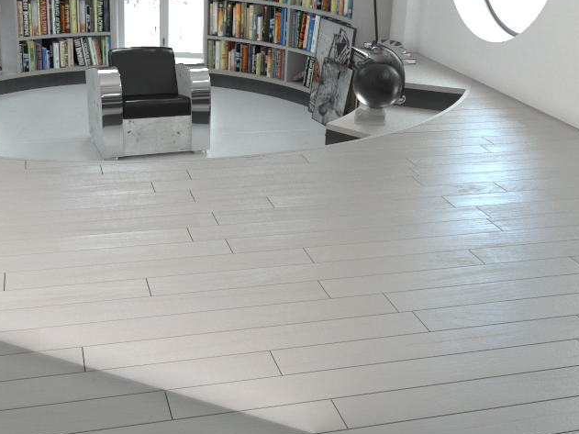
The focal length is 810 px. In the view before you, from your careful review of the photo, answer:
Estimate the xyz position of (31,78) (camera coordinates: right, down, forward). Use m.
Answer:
(-2.47, -1.32, 7.61)

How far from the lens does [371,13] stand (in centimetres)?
670

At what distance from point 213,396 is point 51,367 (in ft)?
1.56

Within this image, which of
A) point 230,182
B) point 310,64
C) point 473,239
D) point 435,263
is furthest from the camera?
point 310,64

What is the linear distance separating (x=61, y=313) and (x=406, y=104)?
368 centimetres

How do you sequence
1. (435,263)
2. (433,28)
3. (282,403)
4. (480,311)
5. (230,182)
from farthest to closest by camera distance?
(433,28) → (230,182) → (435,263) → (480,311) → (282,403)

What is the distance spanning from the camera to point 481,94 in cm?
544

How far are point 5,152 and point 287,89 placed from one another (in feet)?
9.23

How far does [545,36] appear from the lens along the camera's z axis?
5.02 metres

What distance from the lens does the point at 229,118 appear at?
7066 mm

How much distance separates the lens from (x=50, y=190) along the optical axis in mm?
3511

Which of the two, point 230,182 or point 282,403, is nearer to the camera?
point 282,403

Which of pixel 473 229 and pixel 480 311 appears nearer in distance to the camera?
pixel 480 311

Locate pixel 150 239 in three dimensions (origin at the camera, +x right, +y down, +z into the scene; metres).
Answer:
(-0.53, 0.08, 3.11)

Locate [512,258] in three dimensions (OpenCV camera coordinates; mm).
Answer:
(840, 153, 3136)

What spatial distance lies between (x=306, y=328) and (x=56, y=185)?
154 centimetres

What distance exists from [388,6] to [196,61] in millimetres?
2408

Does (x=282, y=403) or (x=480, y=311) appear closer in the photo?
(x=282, y=403)

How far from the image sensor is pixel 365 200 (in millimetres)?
3597

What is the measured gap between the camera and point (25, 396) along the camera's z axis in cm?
218

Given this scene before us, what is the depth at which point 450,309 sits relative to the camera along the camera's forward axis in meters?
2.75

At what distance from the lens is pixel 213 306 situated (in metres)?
2.67

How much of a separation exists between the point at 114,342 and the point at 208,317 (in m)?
0.32
